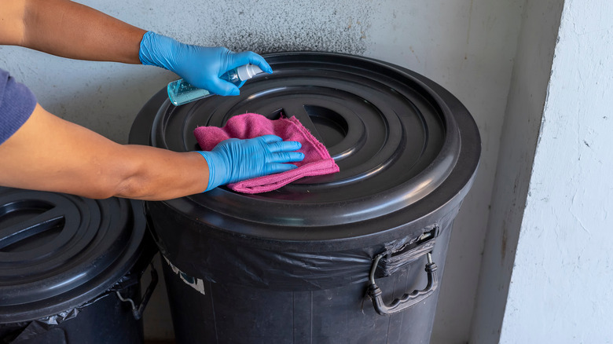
| the clear plastic bottle near (196, 93) maximum length | 0.16 m |
| length of the trash can lid near (356, 129) | 0.55 m |
